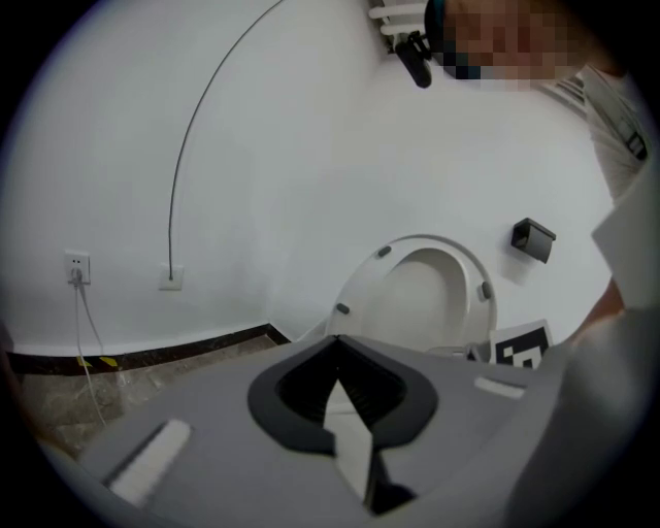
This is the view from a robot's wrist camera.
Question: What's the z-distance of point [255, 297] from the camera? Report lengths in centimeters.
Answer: 78 centimeters.

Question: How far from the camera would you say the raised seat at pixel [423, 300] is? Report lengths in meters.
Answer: 0.34 meters.

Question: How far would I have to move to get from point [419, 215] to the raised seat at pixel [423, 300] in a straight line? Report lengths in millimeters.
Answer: 427 millimeters.

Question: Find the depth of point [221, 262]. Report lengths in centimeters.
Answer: 58 centimeters.

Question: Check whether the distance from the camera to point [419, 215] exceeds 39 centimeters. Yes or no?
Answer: Yes.

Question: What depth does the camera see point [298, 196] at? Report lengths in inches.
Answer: 32 inches.

